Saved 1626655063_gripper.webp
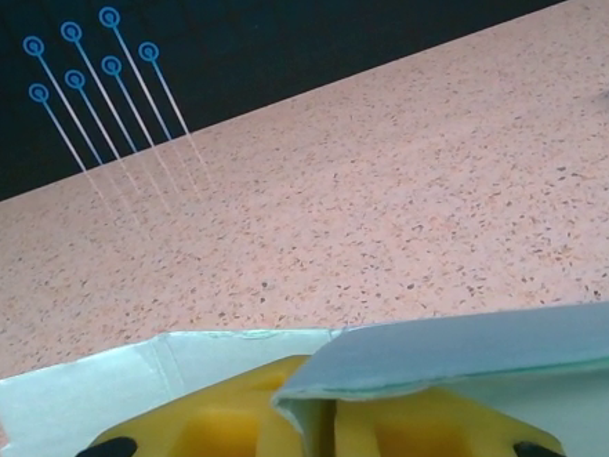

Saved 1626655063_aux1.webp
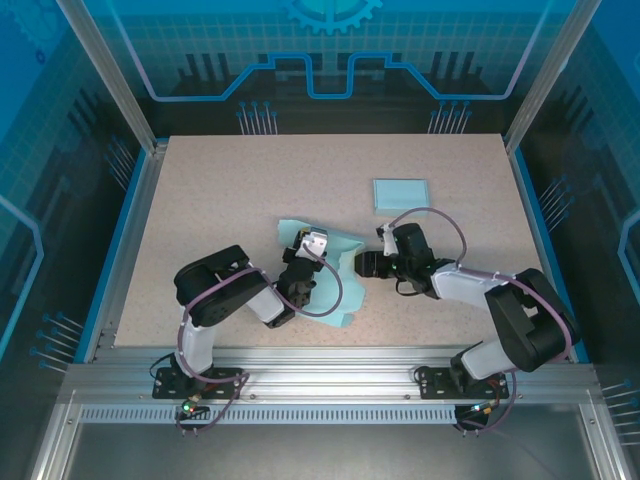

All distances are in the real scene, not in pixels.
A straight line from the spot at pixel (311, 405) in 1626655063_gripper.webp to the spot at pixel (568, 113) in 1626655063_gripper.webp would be 313 mm long.
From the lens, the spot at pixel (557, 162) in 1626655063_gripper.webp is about 288 mm away.
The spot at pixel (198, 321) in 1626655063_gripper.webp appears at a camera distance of 283 mm.
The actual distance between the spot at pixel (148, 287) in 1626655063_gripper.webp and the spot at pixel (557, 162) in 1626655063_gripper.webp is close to 244 mm.
